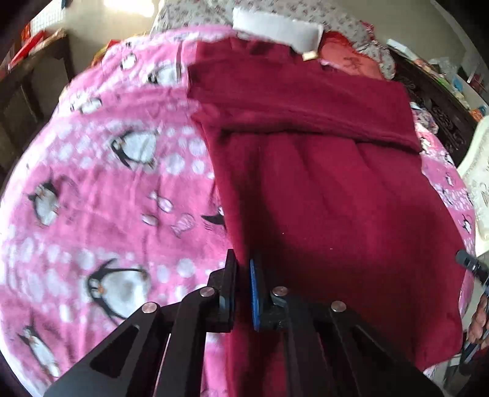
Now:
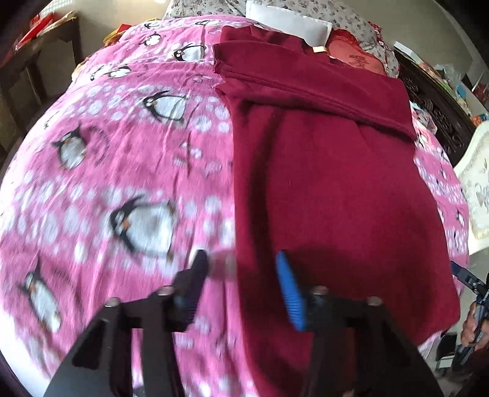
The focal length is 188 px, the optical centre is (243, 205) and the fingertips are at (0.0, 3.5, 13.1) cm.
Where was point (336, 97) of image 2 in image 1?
[329, 113]
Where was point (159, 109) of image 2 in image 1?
[127, 152]
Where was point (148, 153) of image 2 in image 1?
[116, 208]
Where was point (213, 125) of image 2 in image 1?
[186, 165]
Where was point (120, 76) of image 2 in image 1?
[91, 111]
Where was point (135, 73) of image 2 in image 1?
[105, 107]
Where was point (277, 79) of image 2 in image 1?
[260, 99]
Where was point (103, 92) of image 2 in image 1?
[73, 132]
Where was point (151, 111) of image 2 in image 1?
[119, 155]
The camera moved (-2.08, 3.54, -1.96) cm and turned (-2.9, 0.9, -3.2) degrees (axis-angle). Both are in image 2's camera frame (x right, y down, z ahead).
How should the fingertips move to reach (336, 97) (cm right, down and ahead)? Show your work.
In image 1: (329, 113)
Lens distortion: too large to triangulate
Estimated depth ≈ 20.9 cm
Right of the camera ≈ 13.1 cm
Down from the camera ≈ -15.3 cm
From the fingertips = (right, down, depth) − fingertips = (13.1, -15.3, 20.9) − (0.0, 3.5, 13.1) = (13.1, -18.8, 7.8) cm
If I closed now, would that point be between the fingertips? no
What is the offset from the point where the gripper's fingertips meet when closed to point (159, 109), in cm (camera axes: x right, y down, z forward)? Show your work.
In image 1: (127, 152)
Lens distortion: too large to triangulate
Estimated depth ≈ 16.4 cm
Right of the camera ≈ -8.8 cm
Down from the camera ≈ -10.0 cm
From the fingertips = (right, down, depth) − fingertips = (-8.8, -10.0, 16.4) − (0.0, 3.5, 13.1) = (-8.8, -13.5, 3.3) cm
If I closed now, would that point be between the fingertips? no
